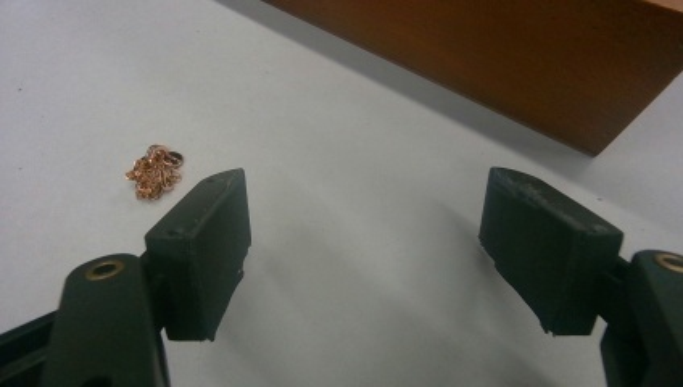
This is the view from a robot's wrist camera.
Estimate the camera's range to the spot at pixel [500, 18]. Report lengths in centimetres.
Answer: About 10.6 centimetres.
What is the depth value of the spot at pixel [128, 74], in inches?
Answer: Around 6.2 inches.
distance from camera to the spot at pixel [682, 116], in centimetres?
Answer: The spot at pixel [682, 116] sits about 12.7 centimetres away.
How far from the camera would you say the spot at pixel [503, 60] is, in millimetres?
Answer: The spot at pixel [503, 60] sits about 116 millimetres away.
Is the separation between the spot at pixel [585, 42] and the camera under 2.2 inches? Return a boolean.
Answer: False
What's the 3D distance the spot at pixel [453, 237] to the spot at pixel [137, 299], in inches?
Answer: They're about 3.4 inches apart.
